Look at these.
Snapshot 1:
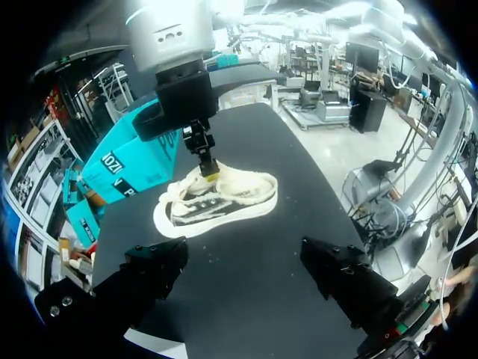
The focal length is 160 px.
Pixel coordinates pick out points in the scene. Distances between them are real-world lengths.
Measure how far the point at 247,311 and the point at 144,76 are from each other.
74.2 inches
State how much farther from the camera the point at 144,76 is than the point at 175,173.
26.1 inches
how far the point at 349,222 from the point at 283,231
5.5 inches
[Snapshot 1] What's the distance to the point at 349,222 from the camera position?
10.2 inches
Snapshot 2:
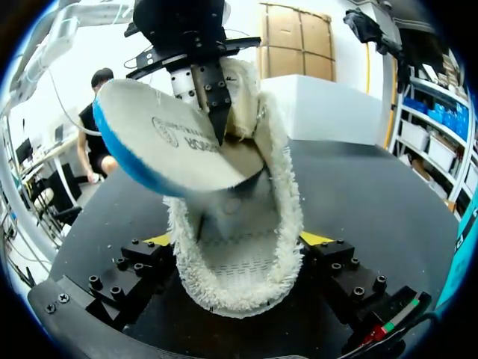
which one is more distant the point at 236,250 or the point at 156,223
The point at 156,223
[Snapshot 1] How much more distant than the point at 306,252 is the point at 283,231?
7.3 inches
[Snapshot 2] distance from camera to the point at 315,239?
3.3 inches
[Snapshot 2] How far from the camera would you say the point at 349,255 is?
2.4 inches
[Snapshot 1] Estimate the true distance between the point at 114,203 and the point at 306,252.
21.9 inches
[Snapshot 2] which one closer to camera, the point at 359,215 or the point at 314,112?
The point at 359,215
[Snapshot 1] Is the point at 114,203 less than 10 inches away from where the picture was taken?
No
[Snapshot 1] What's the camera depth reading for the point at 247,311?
7.6 inches
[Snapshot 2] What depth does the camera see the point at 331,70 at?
44.3 inches
